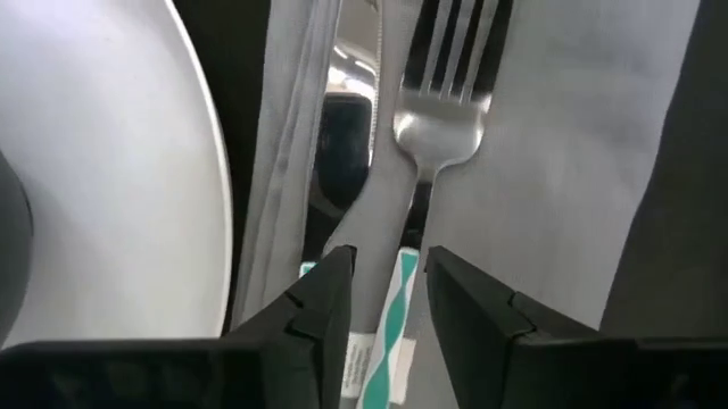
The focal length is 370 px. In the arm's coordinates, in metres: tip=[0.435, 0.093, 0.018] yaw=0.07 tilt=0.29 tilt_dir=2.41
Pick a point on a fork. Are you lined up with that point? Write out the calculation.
Fork: at (437, 102)
Spot straight below the gripper: (404, 250)
Offset right in the image ≈ 0.009 m
Offset up in the image ≈ 0.048 m
Image right, in the arm's axes = (cos(yaw), sin(yaw)) = (cos(0.07), sin(0.07)) = (0.998, 0.070)
Image up, in the arm's axes = (-sin(yaw), cos(yaw)) = (-0.070, 0.998)
Move = offset right × image right + offset up × image up = 0.009 × (0.998, 0.070) + 0.048 × (-0.070, 0.998) = (0.006, 0.049) m
Goal = tip + move = (0.435, 0.093) + (0.006, 0.049) = (0.441, 0.142) m
Distance to move = √(0.006² + 0.049²) = 0.049 m
Lined up (within 0.02 m)? 0.049 ≥ 0.02, so no
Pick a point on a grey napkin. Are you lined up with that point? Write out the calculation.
Grey napkin: at (590, 172)
Spot straight below the gripper: (404, 250)
Offset right in the image ≈ 0.058 m
Offset up in the image ≈ 0.027 m
Image right, in the arm's axes = (cos(yaw), sin(yaw)) = (cos(0.07), sin(0.07)) = (0.998, 0.070)
Image up, in the arm's axes = (-sin(yaw), cos(yaw)) = (-0.070, 0.998)
Move = offset right × image right + offset up × image up = 0.058 × (0.998, 0.070) + 0.027 × (-0.070, 0.998) = (0.056, 0.031) m
Goal = tip + move = (0.435, 0.093) + (0.056, 0.031) = (0.491, 0.124) m
Distance to move = √(0.056² + 0.031²) = 0.064 m
Lined up (within 0.02 m)? 0.064 ≥ 0.02, so no
